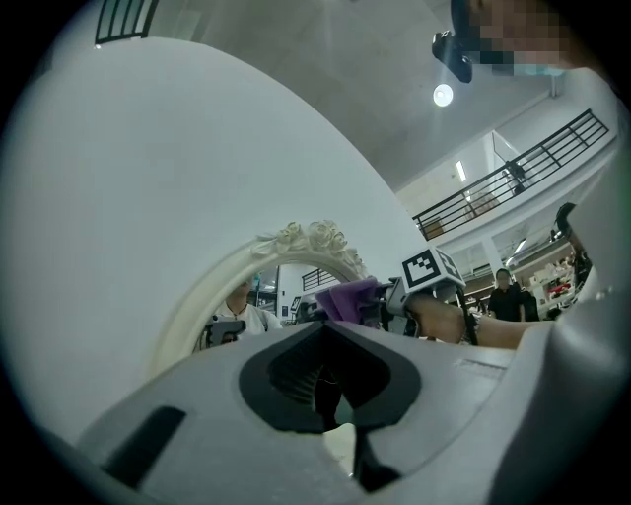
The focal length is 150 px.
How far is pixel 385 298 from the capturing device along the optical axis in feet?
0.84

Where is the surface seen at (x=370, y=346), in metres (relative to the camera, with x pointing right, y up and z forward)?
(0.028, -0.051, 0.069)

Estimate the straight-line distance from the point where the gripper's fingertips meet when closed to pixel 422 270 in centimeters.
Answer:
16.9

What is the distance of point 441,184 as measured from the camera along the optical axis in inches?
128.96

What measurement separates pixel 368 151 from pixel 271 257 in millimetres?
4828

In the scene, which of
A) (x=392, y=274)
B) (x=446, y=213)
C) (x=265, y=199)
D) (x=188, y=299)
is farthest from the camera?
(x=446, y=213)

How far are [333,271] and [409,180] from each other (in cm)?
499.0

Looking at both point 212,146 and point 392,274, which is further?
point 392,274

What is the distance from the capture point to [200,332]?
15.1 cm

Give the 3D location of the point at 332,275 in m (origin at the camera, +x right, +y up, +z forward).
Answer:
(0.037, -0.064, 0.381)

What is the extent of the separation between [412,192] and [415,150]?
4.161ft

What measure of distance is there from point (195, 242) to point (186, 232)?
2.2 centimetres

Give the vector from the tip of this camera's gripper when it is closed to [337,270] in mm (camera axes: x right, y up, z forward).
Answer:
(40, 4, 257)

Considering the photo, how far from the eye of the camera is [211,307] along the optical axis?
166mm

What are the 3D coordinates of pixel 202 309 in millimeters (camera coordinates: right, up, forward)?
(-148, -75, 156)

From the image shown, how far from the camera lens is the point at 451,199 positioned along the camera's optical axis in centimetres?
285.9

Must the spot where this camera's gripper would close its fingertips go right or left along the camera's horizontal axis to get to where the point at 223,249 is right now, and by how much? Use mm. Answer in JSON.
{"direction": "left", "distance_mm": 155}

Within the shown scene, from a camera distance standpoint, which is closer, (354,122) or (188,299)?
(188,299)

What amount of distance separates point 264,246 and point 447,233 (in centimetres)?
393.3

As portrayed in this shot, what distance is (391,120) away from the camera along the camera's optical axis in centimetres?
291.5

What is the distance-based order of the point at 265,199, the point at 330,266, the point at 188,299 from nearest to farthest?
the point at 188,299, the point at 265,199, the point at 330,266

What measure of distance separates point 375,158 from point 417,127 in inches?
59.26

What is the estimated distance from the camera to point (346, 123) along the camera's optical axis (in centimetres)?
316.3

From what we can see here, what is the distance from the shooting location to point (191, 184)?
209 millimetres

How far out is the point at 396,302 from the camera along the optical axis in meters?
0.21

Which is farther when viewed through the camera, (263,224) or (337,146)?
(337,146)

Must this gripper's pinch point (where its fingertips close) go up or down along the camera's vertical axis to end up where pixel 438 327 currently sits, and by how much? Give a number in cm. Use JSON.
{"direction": "down", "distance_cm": 6.2}
